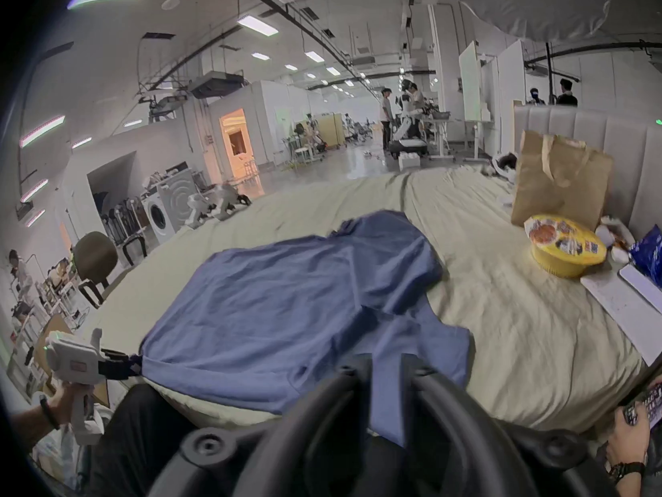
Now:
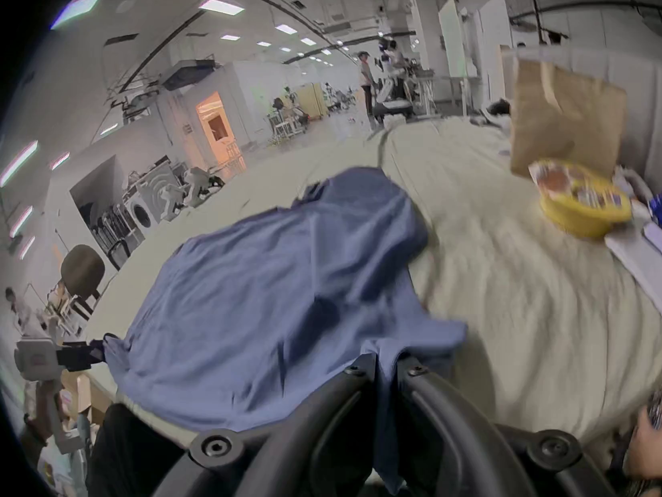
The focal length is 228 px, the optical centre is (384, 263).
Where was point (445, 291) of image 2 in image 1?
[453, 312]
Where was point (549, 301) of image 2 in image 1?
[529, 321]
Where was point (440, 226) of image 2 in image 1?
[451, 264]
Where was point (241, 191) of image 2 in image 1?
[274, 214]
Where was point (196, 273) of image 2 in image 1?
[238, 281]
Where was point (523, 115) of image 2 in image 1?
[524, 179]
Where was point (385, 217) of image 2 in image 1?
[409, 254]
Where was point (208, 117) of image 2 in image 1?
[230, 131]
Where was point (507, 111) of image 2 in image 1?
[514, 166]
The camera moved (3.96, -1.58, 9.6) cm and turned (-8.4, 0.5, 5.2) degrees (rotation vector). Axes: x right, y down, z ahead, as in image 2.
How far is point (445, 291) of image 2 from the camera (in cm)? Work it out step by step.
Same point in image 1: (453, 312)
Lens distortion: small
Corrected for the turn = (453, 312) rotated by (8.4, -0.5, -5.2) degrees = (452, 272)
Disparity in y = 272 − 291 = -19 px
Pixels from centre = 272 − 263 = 9 px
Depth = (focal length × move down − pixels from centre × move ahead) ÷ disparity = (228 × (-1.58) − 9 × 9.6) ÷ (-19) = (-360.24 − 86.4) ÷ (-19) = -446.64 ÷ (-19) = 23.5 cm
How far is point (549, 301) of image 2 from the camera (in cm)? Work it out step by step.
Same point in image 1: (529, 321)
Lens distortion: too large to triangulate
Depth ≈ 20.3 cm
